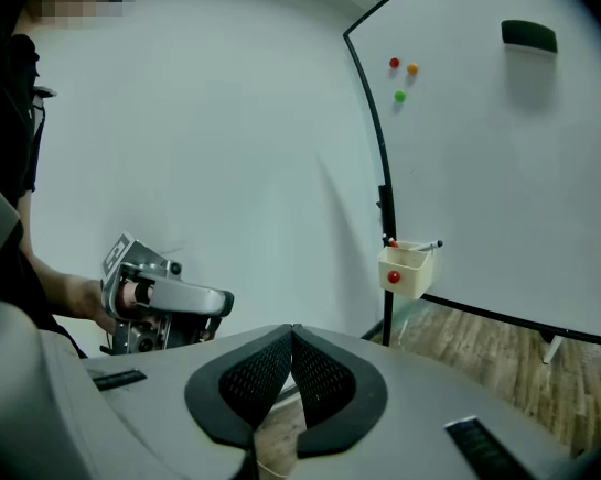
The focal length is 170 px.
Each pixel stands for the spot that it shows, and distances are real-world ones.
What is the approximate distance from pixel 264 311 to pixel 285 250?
1.021 feet

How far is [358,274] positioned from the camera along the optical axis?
107.7cm

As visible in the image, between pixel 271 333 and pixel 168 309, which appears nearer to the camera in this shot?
pixel 271 333

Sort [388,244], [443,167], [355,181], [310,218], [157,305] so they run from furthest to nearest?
[355,181] > [310,218] > [388,244] > [443,167] > [157,305]

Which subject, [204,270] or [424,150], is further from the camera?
[204,270]

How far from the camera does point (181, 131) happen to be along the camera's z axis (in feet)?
1.66

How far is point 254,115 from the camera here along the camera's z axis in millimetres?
645

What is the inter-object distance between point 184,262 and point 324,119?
3.357 feet

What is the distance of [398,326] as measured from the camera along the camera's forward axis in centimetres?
131.6

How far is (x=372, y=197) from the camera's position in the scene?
1080 millimetres

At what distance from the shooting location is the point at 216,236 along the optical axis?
0.62 meters

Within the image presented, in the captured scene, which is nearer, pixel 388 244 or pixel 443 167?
pixel 443 167

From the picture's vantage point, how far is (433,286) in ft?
1.22

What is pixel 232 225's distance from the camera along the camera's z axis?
65.3cm

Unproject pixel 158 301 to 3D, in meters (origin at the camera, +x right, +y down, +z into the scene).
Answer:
(-0.137, 0.060, 0.126)

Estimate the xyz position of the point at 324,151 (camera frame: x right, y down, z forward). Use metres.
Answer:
(0.136, -0.490, 0.854)

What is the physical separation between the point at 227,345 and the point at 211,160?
712 mm

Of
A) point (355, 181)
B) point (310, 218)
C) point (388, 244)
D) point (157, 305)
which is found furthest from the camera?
point (355, 181)

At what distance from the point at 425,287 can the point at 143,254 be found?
0.55 m

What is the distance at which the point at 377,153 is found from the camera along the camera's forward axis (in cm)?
105.0

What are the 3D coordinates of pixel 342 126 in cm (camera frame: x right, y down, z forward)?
(26.4, -70.9, 90.6)

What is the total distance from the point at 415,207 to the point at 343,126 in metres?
0.82

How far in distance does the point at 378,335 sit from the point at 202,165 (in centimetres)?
178.7
